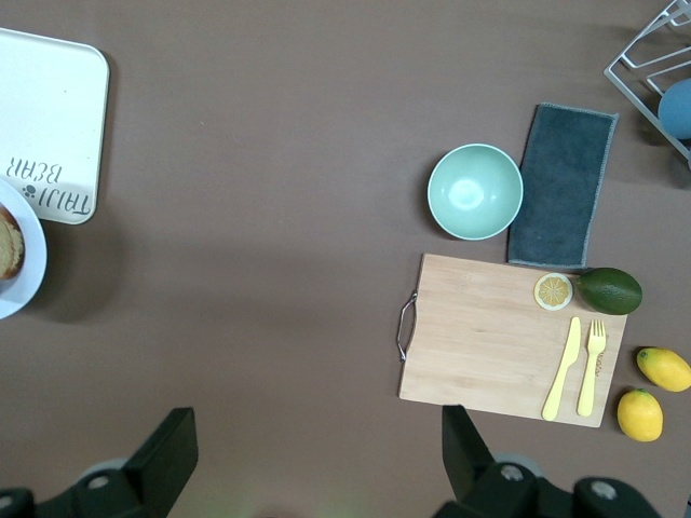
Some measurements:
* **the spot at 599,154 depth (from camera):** 61.3 cm
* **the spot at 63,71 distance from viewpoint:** 61.4 cm
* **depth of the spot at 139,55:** 61.1 cm
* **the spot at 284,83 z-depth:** 61.2 cm
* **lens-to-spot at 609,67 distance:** 59.7 cm
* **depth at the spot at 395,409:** 67.4 cm
